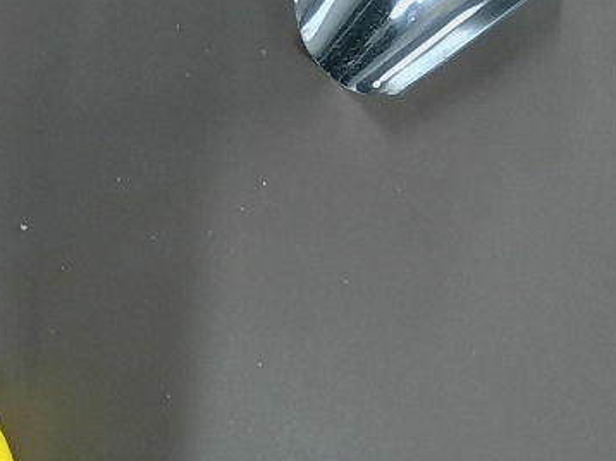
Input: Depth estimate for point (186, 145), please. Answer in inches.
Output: 15.1 in
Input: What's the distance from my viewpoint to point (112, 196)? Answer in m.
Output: 0.385 m
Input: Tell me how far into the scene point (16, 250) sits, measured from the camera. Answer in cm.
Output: 38.6 cm
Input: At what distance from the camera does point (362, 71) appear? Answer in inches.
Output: 14.6 in
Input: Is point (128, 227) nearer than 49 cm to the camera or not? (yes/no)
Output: yes
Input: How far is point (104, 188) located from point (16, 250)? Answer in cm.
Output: 5.2 cm
